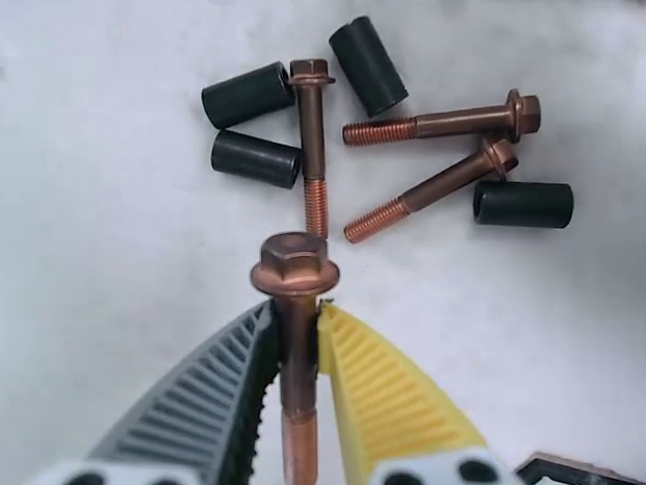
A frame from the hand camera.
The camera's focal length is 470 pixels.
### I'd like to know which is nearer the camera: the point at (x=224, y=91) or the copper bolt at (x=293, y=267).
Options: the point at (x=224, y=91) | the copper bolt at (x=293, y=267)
the copper bolt at (x=293, y=267)

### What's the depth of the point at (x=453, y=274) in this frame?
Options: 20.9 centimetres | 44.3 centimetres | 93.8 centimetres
20.9 centimetres

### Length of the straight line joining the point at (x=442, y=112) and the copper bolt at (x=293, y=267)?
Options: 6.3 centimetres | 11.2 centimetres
11.2 centimetres

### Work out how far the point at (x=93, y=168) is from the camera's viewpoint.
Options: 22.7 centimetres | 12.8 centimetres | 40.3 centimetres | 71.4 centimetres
22.7 centimetres

